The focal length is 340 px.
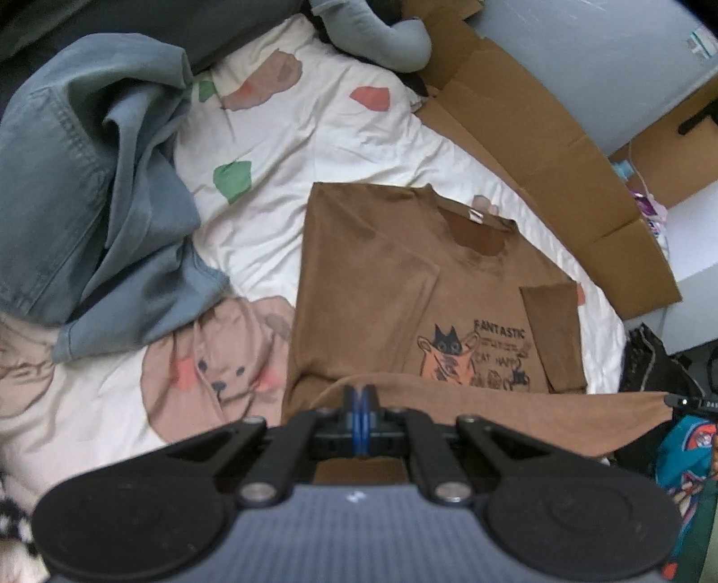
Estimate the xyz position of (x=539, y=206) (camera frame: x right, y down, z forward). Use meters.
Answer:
(0.424, -0.244, 0.654)

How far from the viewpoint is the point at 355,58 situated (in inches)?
17.48

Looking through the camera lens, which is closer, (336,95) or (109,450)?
(109,450)

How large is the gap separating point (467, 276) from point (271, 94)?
0.400m

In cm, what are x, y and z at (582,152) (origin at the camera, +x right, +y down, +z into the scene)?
(46.6, -33.0, 50.5)

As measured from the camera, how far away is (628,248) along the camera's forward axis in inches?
21.51

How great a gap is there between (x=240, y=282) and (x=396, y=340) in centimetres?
18.4

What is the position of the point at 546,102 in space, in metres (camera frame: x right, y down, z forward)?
(0.386, -0.427, 0.488)

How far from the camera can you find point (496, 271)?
46.9 cm

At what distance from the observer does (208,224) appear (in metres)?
0.322

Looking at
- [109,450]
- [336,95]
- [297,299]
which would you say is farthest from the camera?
[336,95]

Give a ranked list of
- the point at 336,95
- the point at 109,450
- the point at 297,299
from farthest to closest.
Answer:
the point at 336,95, the point at 297,299, the point at 109,450

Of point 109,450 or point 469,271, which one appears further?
point 469,271

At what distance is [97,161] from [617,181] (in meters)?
0.820

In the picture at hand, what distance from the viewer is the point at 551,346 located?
475 millimetres

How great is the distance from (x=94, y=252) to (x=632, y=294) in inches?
37.28

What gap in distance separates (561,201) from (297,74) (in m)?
0.598

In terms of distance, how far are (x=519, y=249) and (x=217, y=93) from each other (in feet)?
1.790

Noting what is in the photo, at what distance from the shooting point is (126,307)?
0.240m

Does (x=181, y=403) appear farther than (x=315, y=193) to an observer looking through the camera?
No

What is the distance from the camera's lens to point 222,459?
0.067 metres

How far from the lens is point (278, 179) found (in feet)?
1.246

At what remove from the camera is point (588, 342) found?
53.7cm
